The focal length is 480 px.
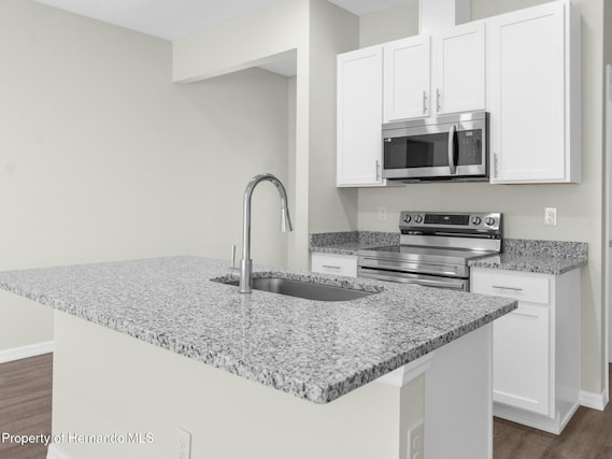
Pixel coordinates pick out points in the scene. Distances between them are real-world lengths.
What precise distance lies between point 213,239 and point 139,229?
815 mm

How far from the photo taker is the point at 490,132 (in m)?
2.93

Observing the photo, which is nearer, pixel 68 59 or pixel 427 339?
pixel 427 339

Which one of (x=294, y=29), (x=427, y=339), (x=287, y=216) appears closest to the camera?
(x=427, y=339)

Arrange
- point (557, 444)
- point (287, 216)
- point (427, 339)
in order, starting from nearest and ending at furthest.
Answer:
point (427, 339), point (287, 216), point (557, 444)

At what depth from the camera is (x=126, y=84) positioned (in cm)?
424

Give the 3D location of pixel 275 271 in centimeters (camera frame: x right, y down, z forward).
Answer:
(-13, 18, 209)

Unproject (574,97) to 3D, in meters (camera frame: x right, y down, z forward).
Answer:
(1.51, -0.74, 2.73)

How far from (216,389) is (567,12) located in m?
2.63

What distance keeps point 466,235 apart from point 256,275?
1.87 m

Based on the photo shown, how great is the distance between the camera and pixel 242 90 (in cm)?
514

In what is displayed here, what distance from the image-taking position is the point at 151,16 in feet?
13.1

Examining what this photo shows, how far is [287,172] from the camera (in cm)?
562

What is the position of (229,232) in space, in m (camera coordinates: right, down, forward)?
(-0.81, 0.03, 5.09)

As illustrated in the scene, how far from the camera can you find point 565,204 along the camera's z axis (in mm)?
2981

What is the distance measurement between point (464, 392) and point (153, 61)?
13.5 ft

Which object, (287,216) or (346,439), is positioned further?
(287,216)

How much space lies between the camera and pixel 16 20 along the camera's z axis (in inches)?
141

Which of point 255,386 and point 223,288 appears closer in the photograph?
point 255,386

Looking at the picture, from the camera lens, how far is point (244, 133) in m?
5.19

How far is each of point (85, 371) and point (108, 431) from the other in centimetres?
28

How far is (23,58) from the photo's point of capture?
3628 mm

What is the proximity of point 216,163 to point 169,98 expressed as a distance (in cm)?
78
